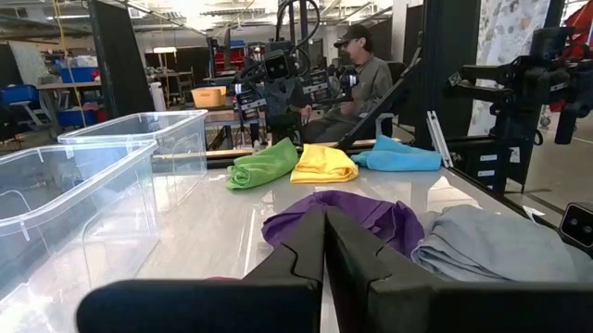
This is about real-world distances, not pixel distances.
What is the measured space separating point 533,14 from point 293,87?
2043mm

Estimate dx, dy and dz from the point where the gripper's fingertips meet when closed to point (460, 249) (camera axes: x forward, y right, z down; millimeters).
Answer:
(240, 180, 75)

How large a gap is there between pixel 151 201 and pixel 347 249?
438 millimetres

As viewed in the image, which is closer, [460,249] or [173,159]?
[460,249]

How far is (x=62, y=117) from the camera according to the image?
14.739 ft

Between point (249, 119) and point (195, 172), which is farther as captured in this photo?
point (195, 172)

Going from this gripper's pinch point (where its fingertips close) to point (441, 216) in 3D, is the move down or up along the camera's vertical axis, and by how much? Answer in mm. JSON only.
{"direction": "down", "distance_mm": 42}

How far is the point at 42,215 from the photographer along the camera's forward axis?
0.238 m

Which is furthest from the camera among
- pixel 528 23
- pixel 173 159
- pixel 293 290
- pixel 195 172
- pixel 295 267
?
pixel 528 23

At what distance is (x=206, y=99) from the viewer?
1987 mm

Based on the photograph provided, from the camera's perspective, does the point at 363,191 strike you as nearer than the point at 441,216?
No

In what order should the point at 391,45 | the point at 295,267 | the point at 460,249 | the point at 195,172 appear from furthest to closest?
the point at 391,45 → the point at 195,172 → the point at 460,249 → the point at 295,267

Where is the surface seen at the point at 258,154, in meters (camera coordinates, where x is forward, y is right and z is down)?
(0.694, -0.092, -0.034)

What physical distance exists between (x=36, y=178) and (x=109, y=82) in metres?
3.479

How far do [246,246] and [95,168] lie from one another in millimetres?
254

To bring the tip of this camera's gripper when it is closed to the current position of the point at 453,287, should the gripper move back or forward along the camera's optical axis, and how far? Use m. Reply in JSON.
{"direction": "back", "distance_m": 0.074}

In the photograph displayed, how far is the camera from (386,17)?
3.664 metres

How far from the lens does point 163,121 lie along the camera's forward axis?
708 mm

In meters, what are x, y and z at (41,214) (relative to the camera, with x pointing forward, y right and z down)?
(0.236, -0.205, 0.036)

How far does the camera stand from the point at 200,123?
66.5cm

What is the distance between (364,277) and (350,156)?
0.680 m

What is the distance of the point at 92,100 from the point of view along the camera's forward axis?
14.708 feet

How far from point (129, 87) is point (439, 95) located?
3667 mm

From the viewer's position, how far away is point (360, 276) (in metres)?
0.065

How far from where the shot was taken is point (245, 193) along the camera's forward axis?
2.027 ft

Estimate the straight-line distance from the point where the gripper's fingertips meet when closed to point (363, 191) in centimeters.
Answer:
49.8

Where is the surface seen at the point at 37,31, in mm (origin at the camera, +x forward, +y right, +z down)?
(4125, -3625, -1915)
